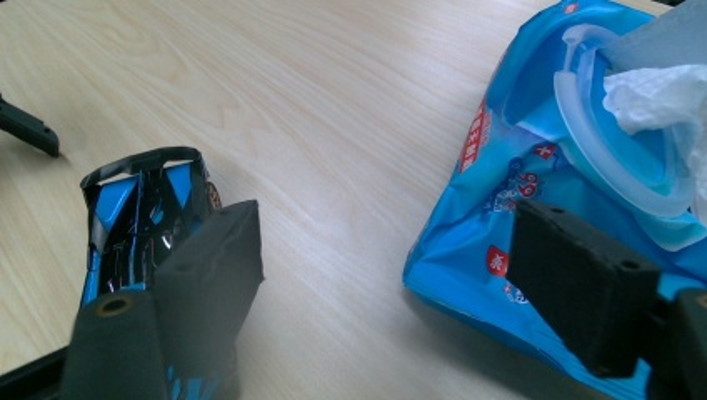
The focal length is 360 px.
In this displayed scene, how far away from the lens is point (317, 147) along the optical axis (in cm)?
25.1

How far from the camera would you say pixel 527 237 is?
88 mm

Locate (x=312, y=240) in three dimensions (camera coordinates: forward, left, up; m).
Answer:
(0.210, 0.023, -0.023)

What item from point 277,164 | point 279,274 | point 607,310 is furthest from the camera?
point 277,164

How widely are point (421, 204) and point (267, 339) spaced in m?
0.115

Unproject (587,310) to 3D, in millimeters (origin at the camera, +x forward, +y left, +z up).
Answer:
(68, -45, -21)

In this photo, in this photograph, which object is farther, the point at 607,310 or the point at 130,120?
the point at 130,120

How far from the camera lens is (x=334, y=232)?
213mm

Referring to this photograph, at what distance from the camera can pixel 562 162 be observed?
13.8 cm

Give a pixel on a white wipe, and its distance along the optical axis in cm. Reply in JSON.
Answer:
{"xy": [659, 92], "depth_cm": 14.2}

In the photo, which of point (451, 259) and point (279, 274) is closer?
point (451, 259)

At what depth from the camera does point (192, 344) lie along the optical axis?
0.068 meters

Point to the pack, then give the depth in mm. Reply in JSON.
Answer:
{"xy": [566, 167], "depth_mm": 139}

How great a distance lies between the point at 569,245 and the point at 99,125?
12.68 inches

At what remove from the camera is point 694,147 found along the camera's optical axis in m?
0.144

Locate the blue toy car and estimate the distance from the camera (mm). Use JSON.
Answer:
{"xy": [142, 225], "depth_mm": 187}

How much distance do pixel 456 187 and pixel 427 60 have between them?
17.9 cm

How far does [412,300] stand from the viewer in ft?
0.614

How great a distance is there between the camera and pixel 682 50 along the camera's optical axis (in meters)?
0.150

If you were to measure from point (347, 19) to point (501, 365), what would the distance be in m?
0.315
